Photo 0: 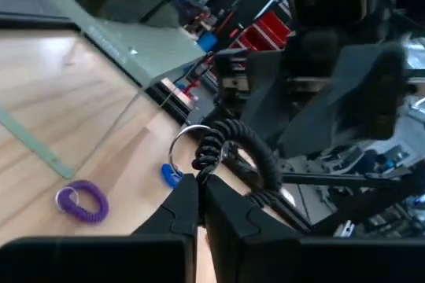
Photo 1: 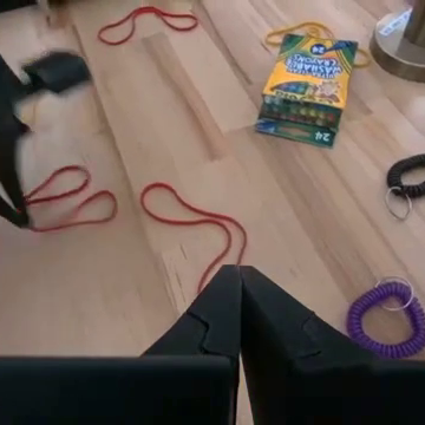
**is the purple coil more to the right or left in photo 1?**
right

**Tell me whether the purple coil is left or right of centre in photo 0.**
left

